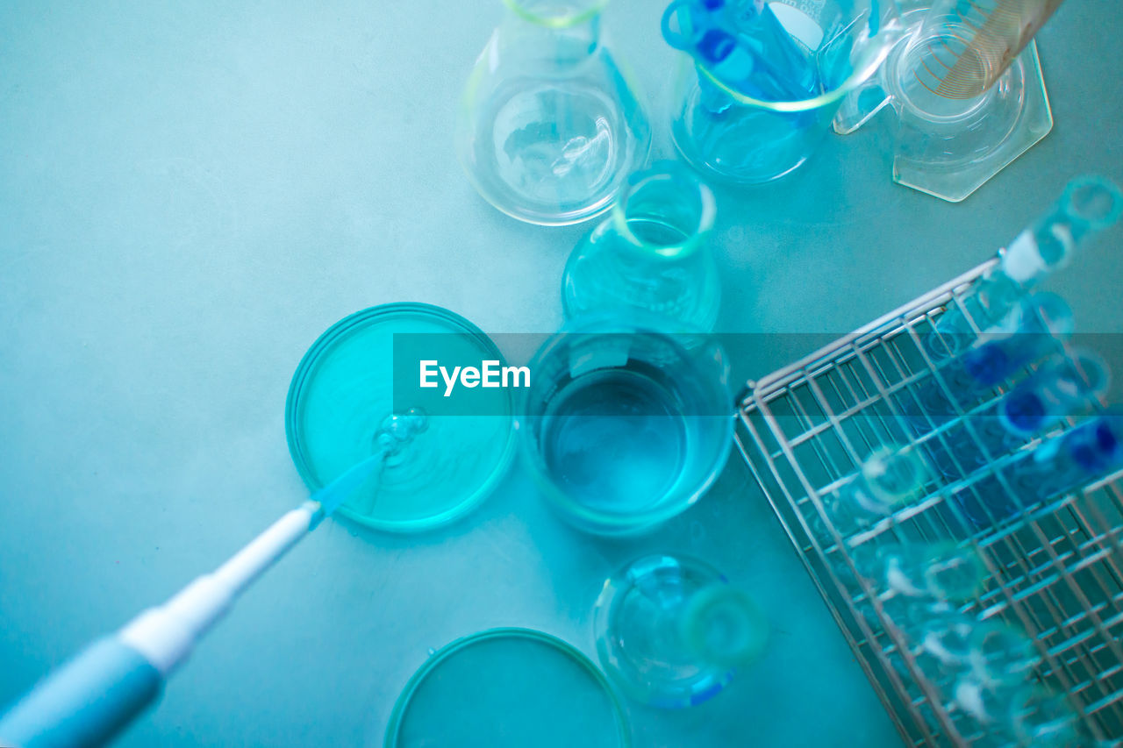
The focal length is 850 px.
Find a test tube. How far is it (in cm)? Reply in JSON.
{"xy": [1026, 412], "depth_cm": 27.7}
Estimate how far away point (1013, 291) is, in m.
0.30
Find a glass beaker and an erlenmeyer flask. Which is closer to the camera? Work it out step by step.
Glass beaker: pixel (626, 423), depth ≈ 31.8 cm
Erlenmeyer flask: pixel (649, 254), depth ≈ 27.9 cm
Depths: 27.9 < 31.8
Closer to the camera: erlenmeyer flask
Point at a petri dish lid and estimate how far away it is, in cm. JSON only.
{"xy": [508, 696], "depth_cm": 32.1}
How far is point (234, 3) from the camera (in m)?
0.35
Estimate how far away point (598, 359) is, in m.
0.31
